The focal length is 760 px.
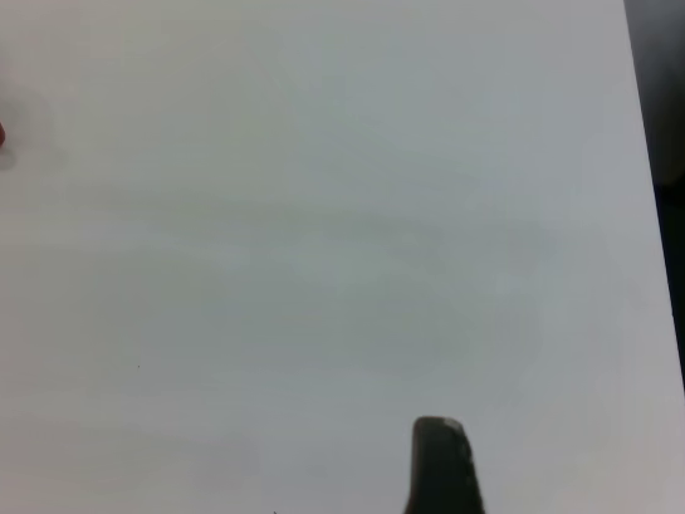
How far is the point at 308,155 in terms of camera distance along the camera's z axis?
570 millimetres

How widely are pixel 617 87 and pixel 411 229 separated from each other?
0.729 ft

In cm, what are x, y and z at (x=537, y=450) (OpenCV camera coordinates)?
(11.9, 11.9, 47.4)

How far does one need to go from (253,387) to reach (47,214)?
192 mm

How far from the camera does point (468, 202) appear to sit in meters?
0.56

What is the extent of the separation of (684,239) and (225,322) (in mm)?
599

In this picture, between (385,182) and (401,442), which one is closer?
(401,442)

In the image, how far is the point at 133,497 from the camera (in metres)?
0.44

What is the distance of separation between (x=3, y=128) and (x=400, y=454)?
36.7 centimetres

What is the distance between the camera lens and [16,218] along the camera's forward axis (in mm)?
523

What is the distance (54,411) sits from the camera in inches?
18.11

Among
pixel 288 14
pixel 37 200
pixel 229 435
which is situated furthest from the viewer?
pixel 288 14

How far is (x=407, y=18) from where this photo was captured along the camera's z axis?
64.7 centimetres

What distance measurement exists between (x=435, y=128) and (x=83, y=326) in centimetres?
29.6

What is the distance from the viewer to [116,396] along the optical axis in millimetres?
468

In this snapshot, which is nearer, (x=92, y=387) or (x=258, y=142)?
(x=92, y=387)

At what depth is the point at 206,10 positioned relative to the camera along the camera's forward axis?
2.080ft

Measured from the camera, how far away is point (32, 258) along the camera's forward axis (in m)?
0.51

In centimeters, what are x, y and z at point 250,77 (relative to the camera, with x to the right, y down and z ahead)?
(-7.2, -14.2, 60.2)

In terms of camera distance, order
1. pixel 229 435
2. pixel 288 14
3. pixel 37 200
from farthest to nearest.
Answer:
pixel 288 14, pixel 37 200, pixel 229 435

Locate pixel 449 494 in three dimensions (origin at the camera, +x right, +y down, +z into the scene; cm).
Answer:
(1.4, 3.1, 10.0)

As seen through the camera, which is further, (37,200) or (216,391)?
(37,200)

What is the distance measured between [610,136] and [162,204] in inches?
13.53
